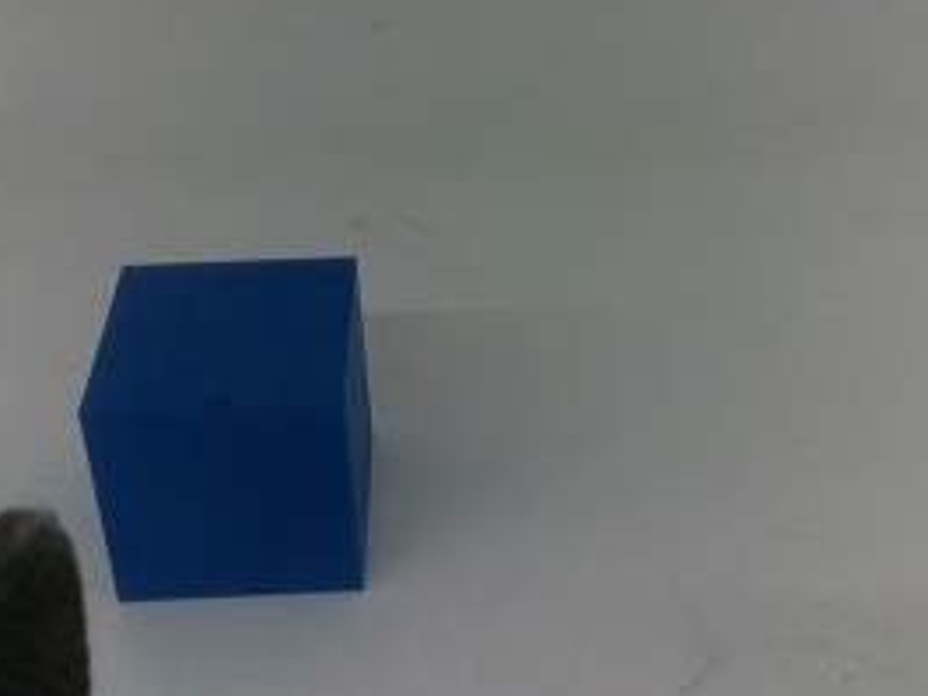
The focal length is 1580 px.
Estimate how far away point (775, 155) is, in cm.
46.9
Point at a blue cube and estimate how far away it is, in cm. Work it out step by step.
Pixel: (229, 428)
Opposite edges: (218, 265), (231, 597)
Apparent size = √((231 − 218)² + (597 − 265)²) = 332 px
Real size ≈ 6.8 cm
Distance = focal length × real size ÷ apparent size = 1580 × 6.8 ÷ 332 = 32.4 cm
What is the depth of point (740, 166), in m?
0.47
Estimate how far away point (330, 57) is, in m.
0.54
